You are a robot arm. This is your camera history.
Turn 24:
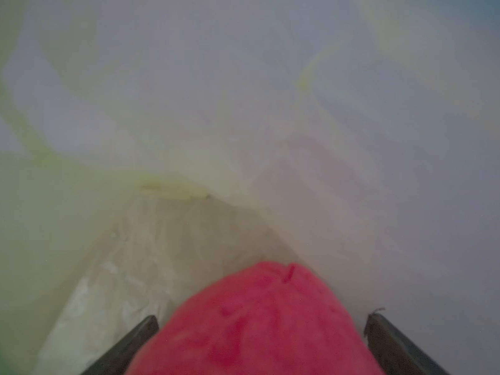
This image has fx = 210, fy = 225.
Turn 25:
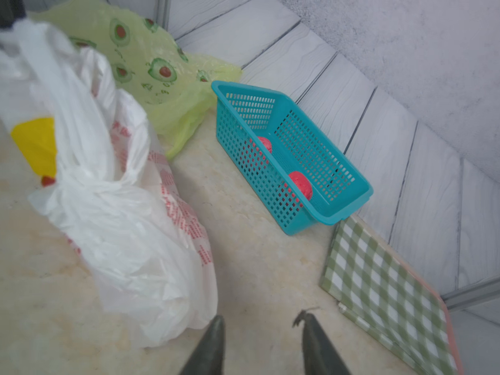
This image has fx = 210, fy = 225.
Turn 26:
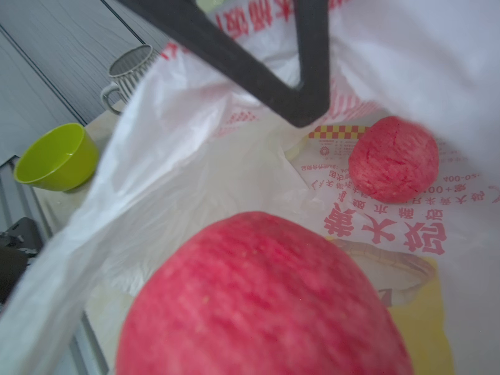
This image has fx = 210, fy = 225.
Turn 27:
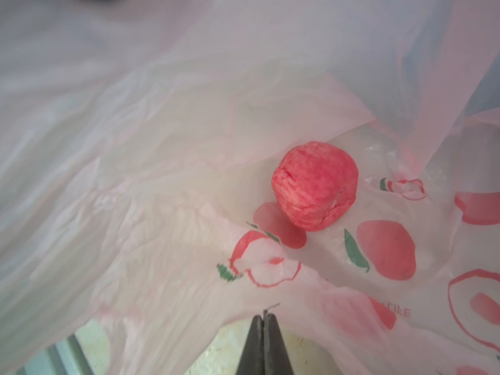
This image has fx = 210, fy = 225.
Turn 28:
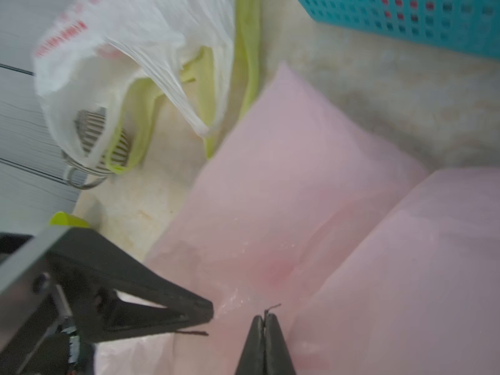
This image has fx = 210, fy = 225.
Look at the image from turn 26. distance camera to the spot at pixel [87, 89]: 468mm
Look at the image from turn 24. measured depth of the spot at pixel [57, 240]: 114mm
